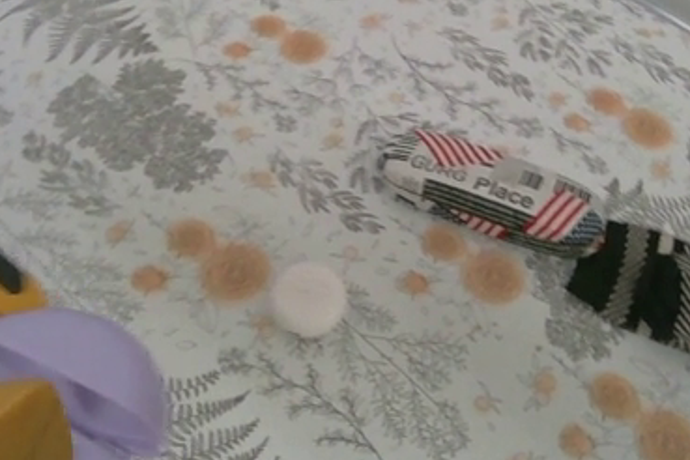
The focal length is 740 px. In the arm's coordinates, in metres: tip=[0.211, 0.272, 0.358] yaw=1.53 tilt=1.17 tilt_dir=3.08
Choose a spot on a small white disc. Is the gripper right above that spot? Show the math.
Small white disc: pixel (307, 298)
Spot straight below the gripper: below the image
Gap right in the image: about -0.045 m
Gap up in the image: about 0.196 m
Image right, in the arm's axes = (cos(yaw), sin(yaw)) = (cos(1.53), sin(1.53)) = (0.041, 0.999)
Image up, in the arm's axes = (-sin(yaw), cos(yaw)) = (-0.999, 0.041)
Move = gap right * image right + gap up * image up = -0.045 * (0.041, 0.999) + 0.196 * (-0.999, 0.041) = (-0.198, -0.037) m
New position = tip + move = (0.211, 0.272) + (-0.198, -0.037) = (0.013, 0.235) m
Distance to move = sqrt((-0.198)^2 + (-0.037)^2) = 0.201 m
Lined up (within 0.02 m)? 0.201 >= 0.02, so no
